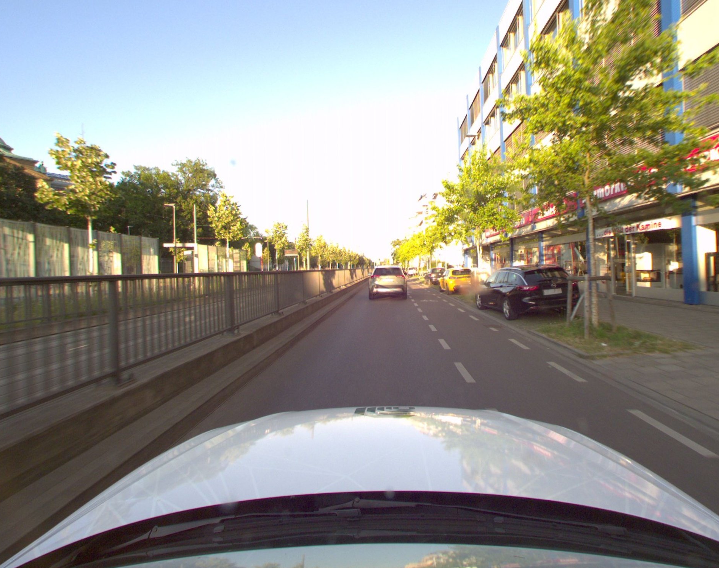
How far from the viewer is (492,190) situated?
15.3 metres

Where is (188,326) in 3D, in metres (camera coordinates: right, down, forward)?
(-2.13, 0.52, 4.78)

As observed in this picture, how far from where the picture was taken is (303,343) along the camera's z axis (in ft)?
25.3

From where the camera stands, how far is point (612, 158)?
270 inches

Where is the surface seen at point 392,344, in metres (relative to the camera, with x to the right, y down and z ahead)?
(0.67, 1.17, 7.38)

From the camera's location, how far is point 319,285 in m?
13.3

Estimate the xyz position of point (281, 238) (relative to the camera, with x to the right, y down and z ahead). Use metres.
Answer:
(-6.80, -3.98, 32.74)

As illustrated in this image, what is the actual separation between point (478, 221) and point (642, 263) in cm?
659

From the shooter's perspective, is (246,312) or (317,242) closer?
(246,312)

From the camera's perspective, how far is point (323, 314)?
11.2 metres

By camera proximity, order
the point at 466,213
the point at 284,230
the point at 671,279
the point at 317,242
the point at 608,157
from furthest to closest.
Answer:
1. the point at 317,242
2. the point at 284,230
3. the point at 466,213
4. the point at 671,279
5. the point at 608,157

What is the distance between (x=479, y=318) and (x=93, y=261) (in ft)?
39.9

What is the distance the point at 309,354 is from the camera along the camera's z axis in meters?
6.66

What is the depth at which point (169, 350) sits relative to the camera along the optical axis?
14.2 feet

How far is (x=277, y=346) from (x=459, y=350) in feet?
10.7

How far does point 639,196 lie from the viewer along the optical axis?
661 centimetres

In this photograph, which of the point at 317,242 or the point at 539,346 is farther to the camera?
the point at 317,242

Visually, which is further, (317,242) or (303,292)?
(317,242)

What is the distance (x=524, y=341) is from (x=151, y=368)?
21.6ft

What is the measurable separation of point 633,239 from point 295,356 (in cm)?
1494

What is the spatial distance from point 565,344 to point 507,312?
12.0 ft

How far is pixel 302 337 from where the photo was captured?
817 centimetres

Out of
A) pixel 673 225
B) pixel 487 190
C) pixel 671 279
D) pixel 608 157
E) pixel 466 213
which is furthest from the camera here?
pixel 466 213
